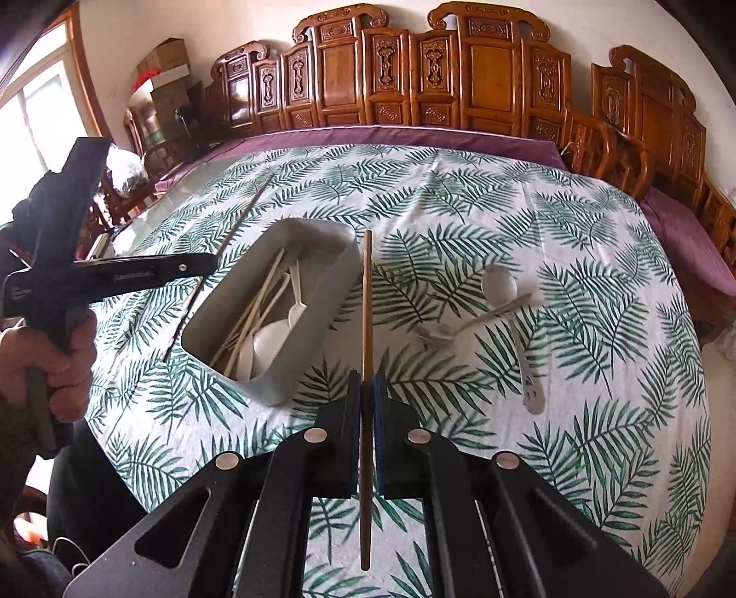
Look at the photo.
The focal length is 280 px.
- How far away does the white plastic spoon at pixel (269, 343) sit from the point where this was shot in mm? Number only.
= 258
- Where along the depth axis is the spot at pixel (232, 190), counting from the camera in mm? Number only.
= 576
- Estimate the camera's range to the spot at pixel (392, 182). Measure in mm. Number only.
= 476
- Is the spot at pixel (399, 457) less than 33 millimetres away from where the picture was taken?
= nope
